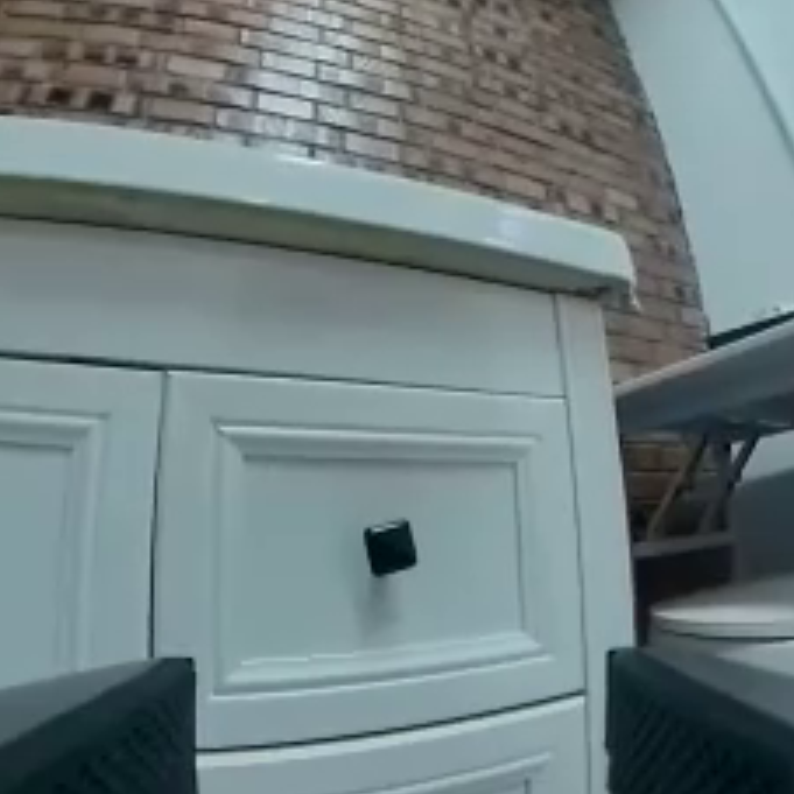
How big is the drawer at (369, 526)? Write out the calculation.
Real size ≈ 21.4 cm
Edges: (369, 386), (369, 732)
Size in the image = 732 - 386 = 346 px
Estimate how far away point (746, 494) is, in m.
0.977
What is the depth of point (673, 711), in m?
0.065
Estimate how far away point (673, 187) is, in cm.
128.2
